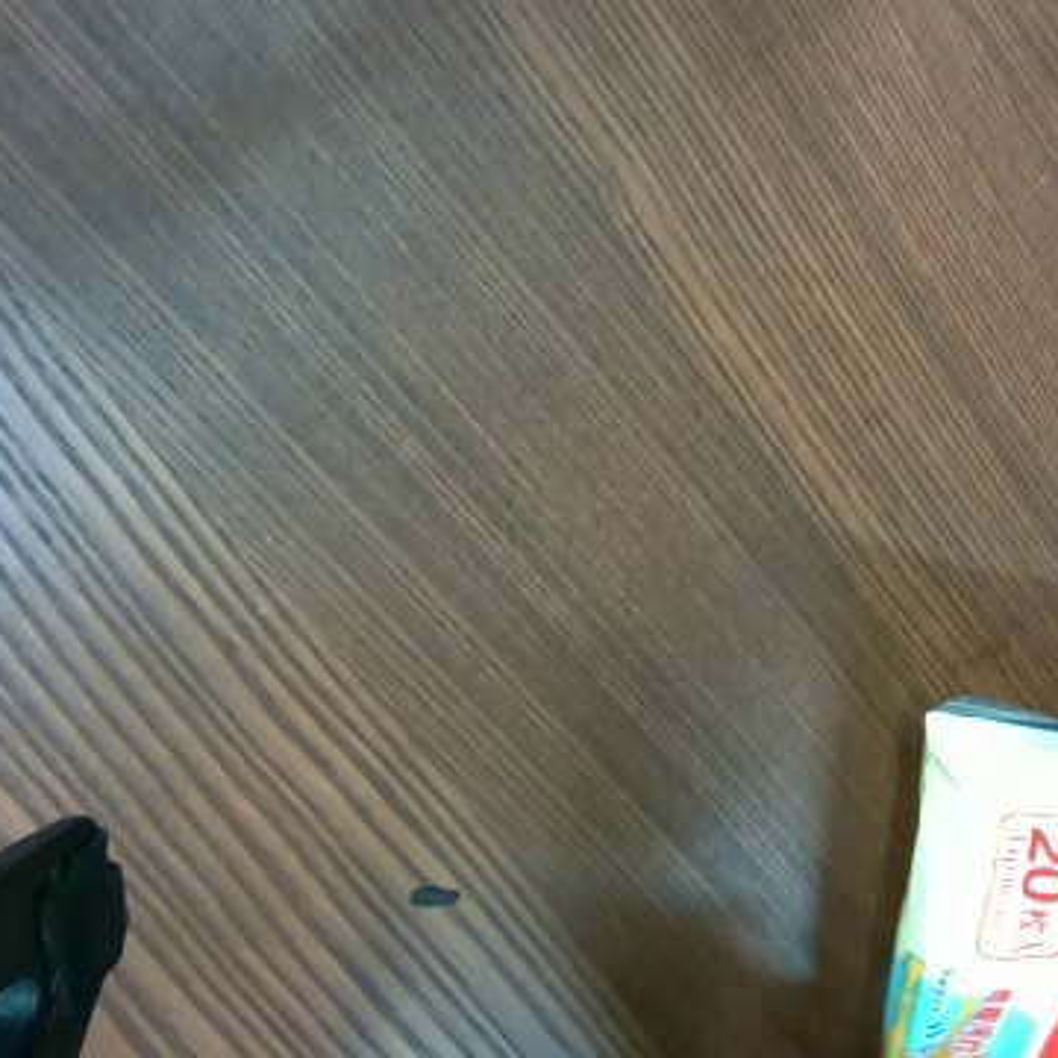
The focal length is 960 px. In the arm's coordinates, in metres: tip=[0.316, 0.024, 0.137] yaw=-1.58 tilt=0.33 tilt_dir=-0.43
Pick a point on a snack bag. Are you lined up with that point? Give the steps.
Snack bag: pixel (1024, 774)
Spot straight below the gripper: (511, 574)
Offset right in the picture ≈ 0.120 m
Offset up in the picture ≈ -0.044 m
Picture right, in the arm's axes = (cos(yaw), sin(yaw)) = (cos(-1.58), sin(-1.58)) = (-0.009, -1.000)
Picture up, in the arm's axes = (-sin(yaw), cos(yaw)) = (1.000, -0.009)
Move = offset right · picture right + offset up · picture up = 0.120 · (-0.009, -1.000) + (-0.044) · (1.000, -0.009) = (-0.045, -0.120) m
New position = tip + move = (0.316, 0.024) + (-0.045, -0.120) = (0.271, -0.096) m
Length of the move = √((-0.045)² + (-0.120)²) = 0.128 m
Lined up (within 0.02 m)? 0.128 ≥ 0.02, so no
